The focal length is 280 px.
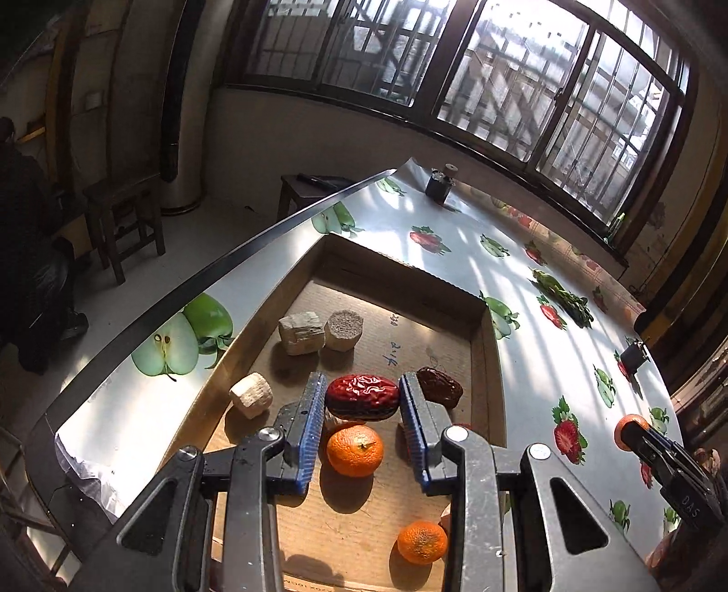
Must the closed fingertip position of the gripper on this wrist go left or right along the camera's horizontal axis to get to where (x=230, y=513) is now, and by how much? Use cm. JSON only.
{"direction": "left", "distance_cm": 2.8}

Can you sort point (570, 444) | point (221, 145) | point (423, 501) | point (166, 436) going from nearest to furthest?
point (166, 436) → point (423, 501) → point (570, 444) → point (221, 145)

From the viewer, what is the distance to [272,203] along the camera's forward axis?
5.327ft

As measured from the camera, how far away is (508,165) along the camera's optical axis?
114.8 cm

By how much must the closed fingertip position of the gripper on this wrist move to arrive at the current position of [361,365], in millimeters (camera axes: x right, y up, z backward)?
(-1, -15, -104)

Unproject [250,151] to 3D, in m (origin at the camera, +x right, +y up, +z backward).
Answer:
(-0.698, 0.961, -1.438)

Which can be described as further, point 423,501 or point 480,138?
point 480,138

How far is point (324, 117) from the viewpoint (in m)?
1.211

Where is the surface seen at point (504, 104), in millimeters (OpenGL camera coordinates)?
(713, 1018, -995)

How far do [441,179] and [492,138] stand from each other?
0.904m

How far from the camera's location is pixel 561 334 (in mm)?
396

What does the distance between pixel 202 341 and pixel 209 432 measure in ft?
0.246

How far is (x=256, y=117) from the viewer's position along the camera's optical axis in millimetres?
1293

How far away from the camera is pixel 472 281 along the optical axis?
0.406m

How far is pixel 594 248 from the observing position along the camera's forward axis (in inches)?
42.23

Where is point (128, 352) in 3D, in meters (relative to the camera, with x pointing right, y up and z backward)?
(-0.179, -0.035, -0.156)

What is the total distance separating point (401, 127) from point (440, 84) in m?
0.352

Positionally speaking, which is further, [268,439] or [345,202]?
[345,202]

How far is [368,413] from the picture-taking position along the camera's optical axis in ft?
0.363

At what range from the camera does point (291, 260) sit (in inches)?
11.32

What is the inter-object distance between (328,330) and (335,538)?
15.8 centimetres

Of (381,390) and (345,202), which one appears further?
(345,202)

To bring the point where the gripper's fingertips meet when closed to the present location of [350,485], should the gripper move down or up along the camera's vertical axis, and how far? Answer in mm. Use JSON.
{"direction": "down", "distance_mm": 85}

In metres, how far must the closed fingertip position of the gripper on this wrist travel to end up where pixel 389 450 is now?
0.092

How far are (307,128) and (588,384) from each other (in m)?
1.582

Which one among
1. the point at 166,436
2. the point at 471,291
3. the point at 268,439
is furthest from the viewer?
the point at 471,291

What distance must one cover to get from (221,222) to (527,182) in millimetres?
1775
